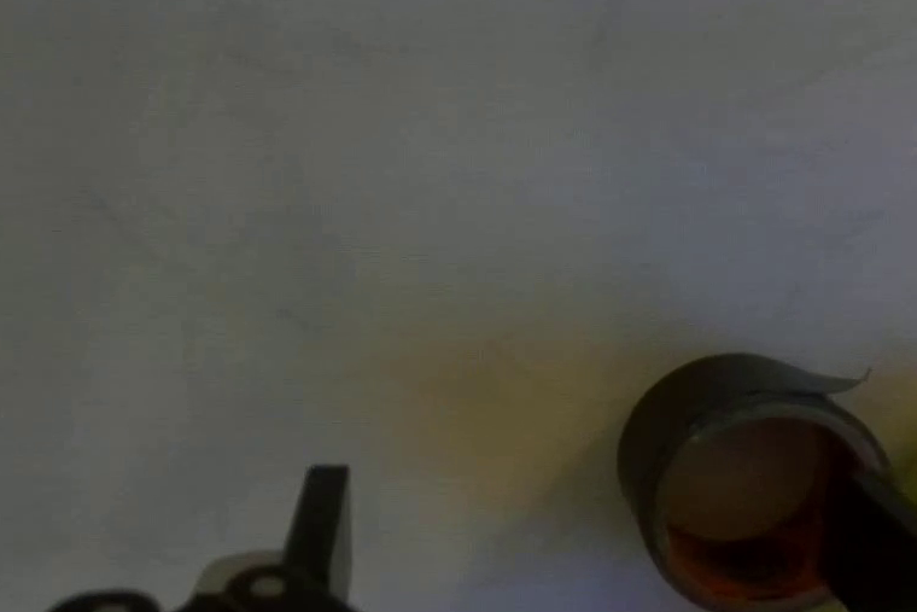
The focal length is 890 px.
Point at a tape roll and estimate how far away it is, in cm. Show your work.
Location: (711, 522)
Edges: (713, 610), (776, 361)
Span in pixels = sqrt((776 - 713)**2 + (610 - 361)**2) = 257 px
Physical span ~ 5.2 cm
Distance from the camera = focal length * physical span / span in pixels = 890 * 5.2 / 257 = 18.0 cm
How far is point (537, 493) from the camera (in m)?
0.196
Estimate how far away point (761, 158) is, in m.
0.175
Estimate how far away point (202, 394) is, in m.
0.194
